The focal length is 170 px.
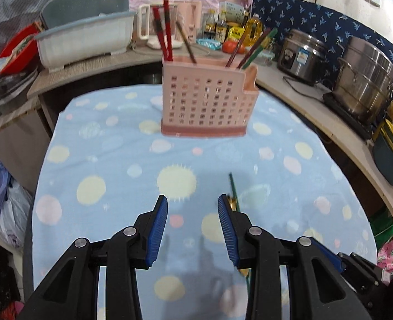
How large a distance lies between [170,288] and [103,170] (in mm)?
208

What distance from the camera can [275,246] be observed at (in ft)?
0.218

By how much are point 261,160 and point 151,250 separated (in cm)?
29.6

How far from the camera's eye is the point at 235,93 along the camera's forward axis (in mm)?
288

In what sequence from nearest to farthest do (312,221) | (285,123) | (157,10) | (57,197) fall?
(157,10) < (57,197) < (312,221) < (285,123)

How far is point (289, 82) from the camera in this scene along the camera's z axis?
59.7cm

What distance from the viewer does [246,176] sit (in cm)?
29.2

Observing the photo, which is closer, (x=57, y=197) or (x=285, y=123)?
(x=57, y=197)

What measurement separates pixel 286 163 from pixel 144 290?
0.339 meters

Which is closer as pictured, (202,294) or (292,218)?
(202,294)

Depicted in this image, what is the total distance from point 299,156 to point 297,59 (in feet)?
2.024

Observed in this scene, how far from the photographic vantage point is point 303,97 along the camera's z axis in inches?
21.65

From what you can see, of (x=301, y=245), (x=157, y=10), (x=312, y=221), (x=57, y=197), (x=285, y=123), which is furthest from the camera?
(x=285, y=123)

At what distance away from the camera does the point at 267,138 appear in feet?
1.228

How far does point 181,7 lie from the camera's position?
0.569m

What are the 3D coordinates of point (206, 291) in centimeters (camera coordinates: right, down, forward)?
(1.4, 15.8, 16.2)

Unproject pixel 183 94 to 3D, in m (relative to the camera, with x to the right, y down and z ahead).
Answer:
(-0.022, -0.113, 0.278)

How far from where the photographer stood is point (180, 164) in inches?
11.44

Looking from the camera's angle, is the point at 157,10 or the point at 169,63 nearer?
the point at 157,10

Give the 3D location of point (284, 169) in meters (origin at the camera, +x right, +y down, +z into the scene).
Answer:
(0.179, 0.021, 0.314)

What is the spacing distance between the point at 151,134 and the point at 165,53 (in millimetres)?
163

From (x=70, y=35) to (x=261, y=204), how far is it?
0.736 metres

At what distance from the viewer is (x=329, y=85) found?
30.34 inches
